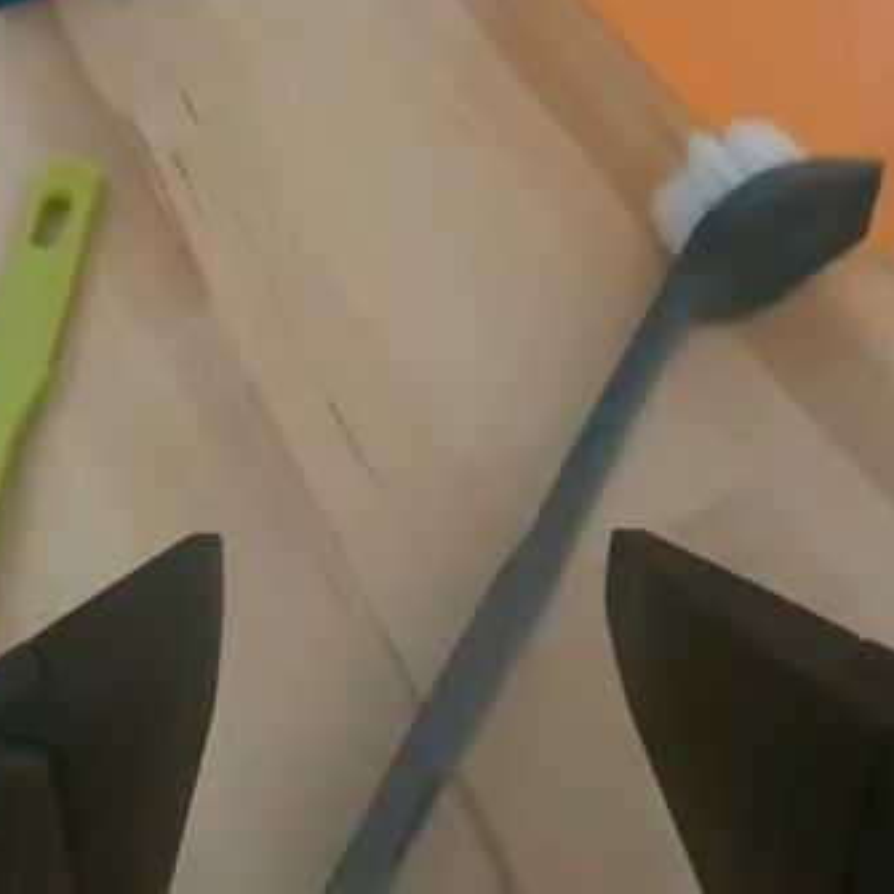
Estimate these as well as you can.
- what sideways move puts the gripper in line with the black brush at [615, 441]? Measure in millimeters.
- 53 mm right
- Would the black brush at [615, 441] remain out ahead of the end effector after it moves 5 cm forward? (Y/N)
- Y
